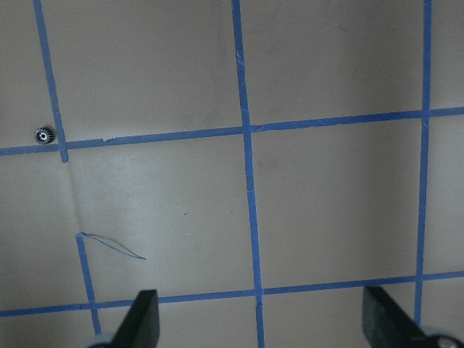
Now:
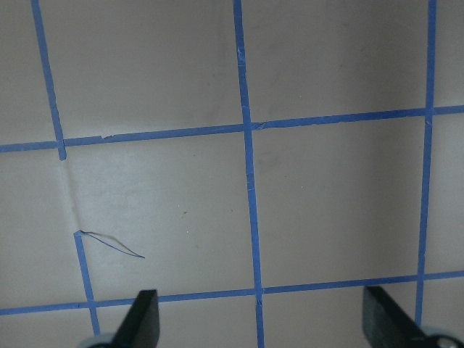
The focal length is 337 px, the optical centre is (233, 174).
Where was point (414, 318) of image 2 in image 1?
[413, 318]
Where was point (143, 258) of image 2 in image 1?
[144, 259]
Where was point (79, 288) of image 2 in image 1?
[81, 290]
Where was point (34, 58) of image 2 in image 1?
[37, 63]
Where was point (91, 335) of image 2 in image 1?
[92, 335]
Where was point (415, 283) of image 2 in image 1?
[413, 283]
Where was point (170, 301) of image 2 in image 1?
[171, 302]
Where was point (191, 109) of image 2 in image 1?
[191, 112]
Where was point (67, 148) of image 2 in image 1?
[68, 151]
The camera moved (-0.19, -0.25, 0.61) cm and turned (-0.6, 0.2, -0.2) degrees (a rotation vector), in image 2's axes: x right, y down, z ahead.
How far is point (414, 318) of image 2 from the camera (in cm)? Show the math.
Match in image 1: (413, 318)
Lens distortion: small
Corrected for the turn = (413, 318) rotated by (0.6, -0.2, 0.2) degrees = (410, 314)
Parallax in x = 410 - 414 = -4 px, too small to triangulate
Depth ≈ 51.1 cm
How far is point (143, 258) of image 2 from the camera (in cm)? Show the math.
Match in image 1: (144, 259)
Lens distortion: small
Corrected for the turn = (144, 259) rotated by (0.6, -0.2, 0.2) degrees = (143, 255)
Parallax in y = 255 - 258 = -3 px, too small to triangulate
Depth ≈ 48.3 cm
